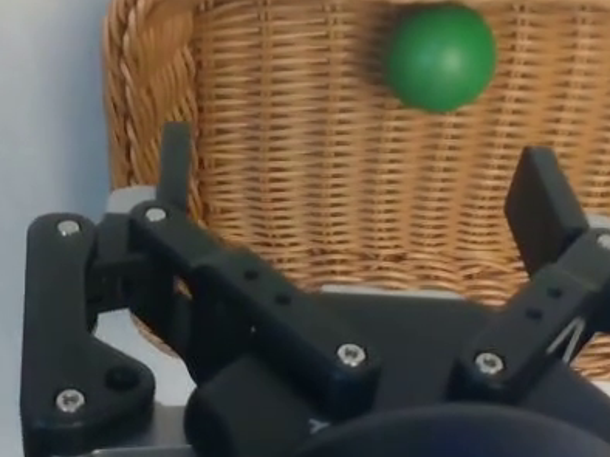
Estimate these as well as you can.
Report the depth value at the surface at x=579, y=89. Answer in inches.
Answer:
Approximately 16.5in.
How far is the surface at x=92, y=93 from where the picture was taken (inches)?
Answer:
Approximately 16.7in.
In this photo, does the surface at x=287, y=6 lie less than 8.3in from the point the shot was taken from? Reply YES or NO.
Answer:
NO.
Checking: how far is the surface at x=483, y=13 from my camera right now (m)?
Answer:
Approximately 0.398m.
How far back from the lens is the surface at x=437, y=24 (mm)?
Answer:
Approximately 366mm.
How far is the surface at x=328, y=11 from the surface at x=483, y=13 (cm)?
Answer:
Approximately 6.3cm.
